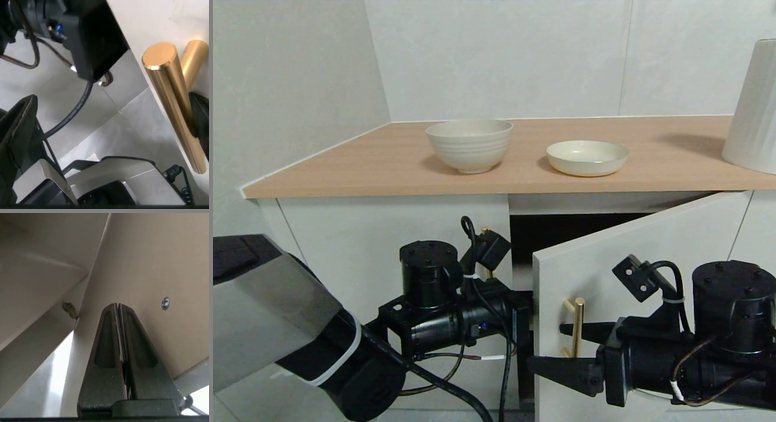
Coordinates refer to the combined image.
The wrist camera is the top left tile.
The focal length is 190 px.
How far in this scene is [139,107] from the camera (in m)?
0.915

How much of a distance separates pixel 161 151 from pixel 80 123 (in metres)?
0.355

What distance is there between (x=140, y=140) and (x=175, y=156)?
0.542ft

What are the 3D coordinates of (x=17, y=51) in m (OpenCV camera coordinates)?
(-0.261, -0.158, 0.558)

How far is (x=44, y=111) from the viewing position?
71.5cm

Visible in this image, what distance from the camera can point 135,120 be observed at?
901 millimetres

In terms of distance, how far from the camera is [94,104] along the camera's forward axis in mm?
791

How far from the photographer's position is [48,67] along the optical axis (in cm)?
61.0

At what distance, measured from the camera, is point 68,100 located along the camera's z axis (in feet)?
2.391

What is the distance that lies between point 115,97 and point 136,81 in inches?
4.35

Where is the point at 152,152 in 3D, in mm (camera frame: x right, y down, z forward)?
(198, 197, 785)

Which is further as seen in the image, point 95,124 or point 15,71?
point 95,124

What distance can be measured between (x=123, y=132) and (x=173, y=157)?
0.254 metres

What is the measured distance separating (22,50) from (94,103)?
34.5 cm

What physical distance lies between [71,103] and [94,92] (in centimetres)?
10.2

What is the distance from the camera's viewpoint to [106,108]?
0.834 m

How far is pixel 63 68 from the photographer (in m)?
0.637

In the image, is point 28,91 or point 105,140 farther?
point 105,140

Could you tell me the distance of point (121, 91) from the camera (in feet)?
2.632

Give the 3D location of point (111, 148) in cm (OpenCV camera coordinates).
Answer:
(3.0, 20.8, 89.2)
